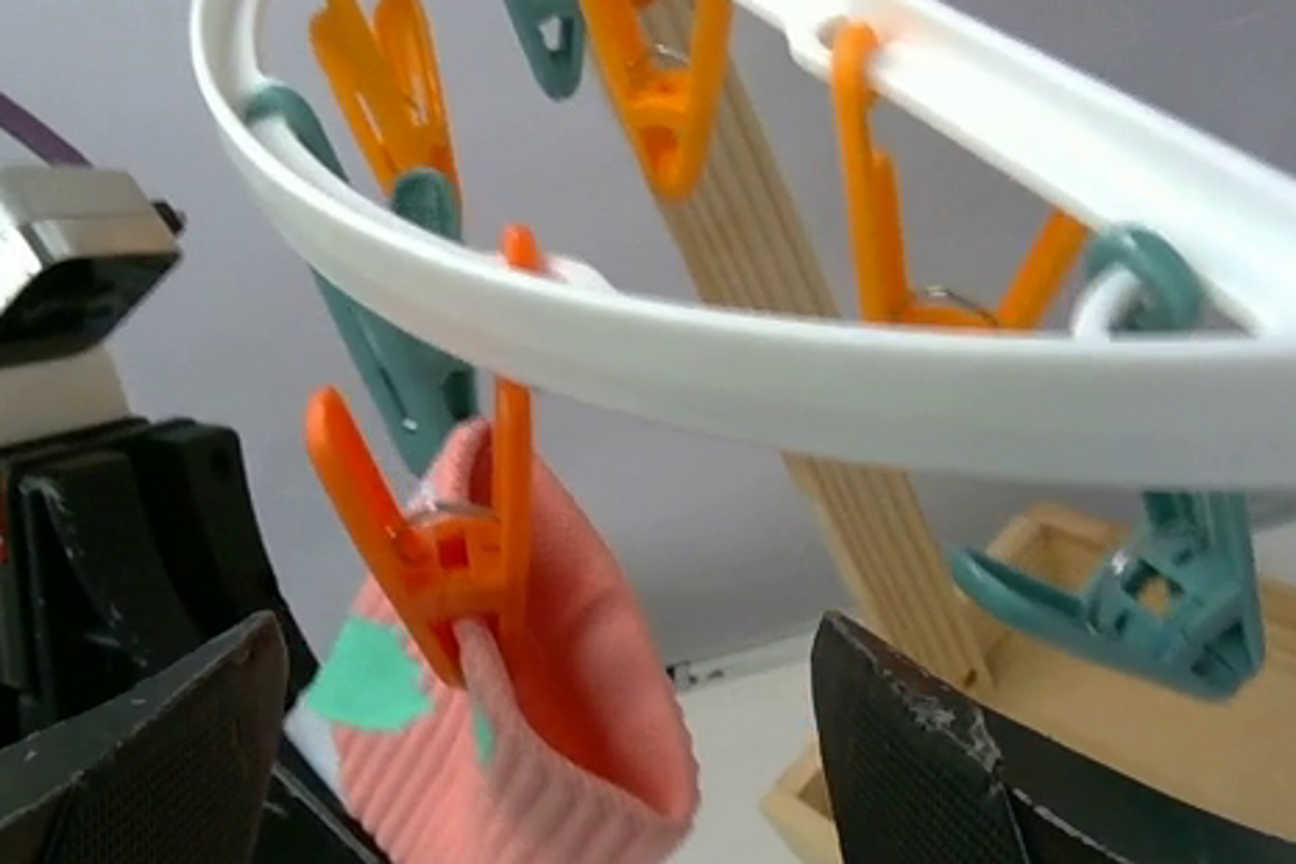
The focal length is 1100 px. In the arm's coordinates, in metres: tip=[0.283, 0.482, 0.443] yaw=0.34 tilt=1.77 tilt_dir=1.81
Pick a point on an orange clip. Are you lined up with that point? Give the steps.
Orange clip: pixel (422, 544)
Where the gripper would land if lowered vertically: (621, 739)
Error right in the picture ≈ -0.015 m
Error up in the picture ≈ 0.013 m
Picture right, in the arm's axes = (cos(yaw), sin(yaw)) = (cos(0.34), sin(0.34)) = (0.943, 0.333)
Picture up, in the arm's axes = (-sin(yaw), cos(yaw)) = (-0.333, 0.943)
Move = error right * picture right + error up * picture up = -0.015 * (0.943, 0.333) + 0.013 * (-0.333, 0.943) = (-0.018, 0.007) m
Target = tip + move = (0.283, 0.482) + (-0.018, 0.007) = (0.265, 0.489) m
Distance to move = sqrt((-0.018)^2 + 0.007^2) = 0.019 m
Lined up (within 0.02 m)? 0.019 < 0.02, so yes
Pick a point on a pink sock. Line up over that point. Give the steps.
Pink sock: pixel (547, 781)
Where the gripper would land if lowered vertically: (621, 739)
Error right in the picture ≈ -0.012 m
Error up in the picture ≈ -0.004 m
Picture right, in the arm's axes = (cos(yaw), sin(yaw)) = (cos(0.34), sin(0.34)) = (0.943, 0.333)
Picture up, in the arm's axes = (-sin(yaw), cos(yaw)) = (-0.333, 0.943)
Move = error right * picture right + error up * picture up = -0.012 * (0.943, 0.333) + (-0.004) * (-0.333, 0.943) = (-0.010, -0.008) m
Target = tip + move = (0.283, 0.482) + (-0.010, -0.008) = (0.273, 0.474) m
Distance to move = sqrt((-0.010)^2 + (-0.008)^2) = 0.013 m
Lined up already (within 0.02 m)? 0.013 < 0.02, so yes
